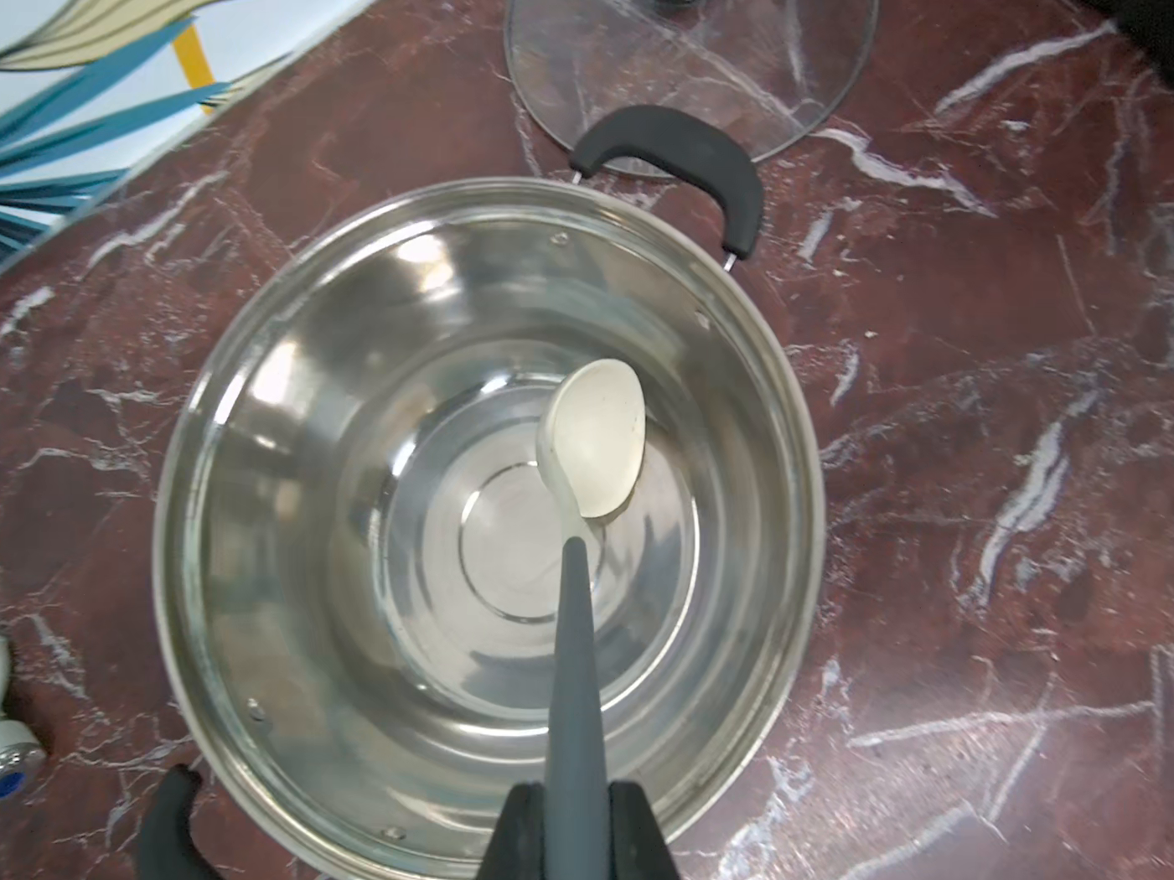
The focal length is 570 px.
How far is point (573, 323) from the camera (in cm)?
28.8
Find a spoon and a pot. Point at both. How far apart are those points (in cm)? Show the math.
Spoon: pixel (593, 422), depth ≈ 29.5 cm
Pot: pixel (359, 538), depth ≈ 30.7 cm
Gap in the image plane ≈ 14.0 cm
Depth gap = 30.7 - 29.5 = 1.2 cm
Distance = √(gap in the image plane² + depth gap²) = √(14.0² + 1.2²) = 14.1 cm
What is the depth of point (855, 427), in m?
0.319
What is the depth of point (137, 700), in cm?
34.2
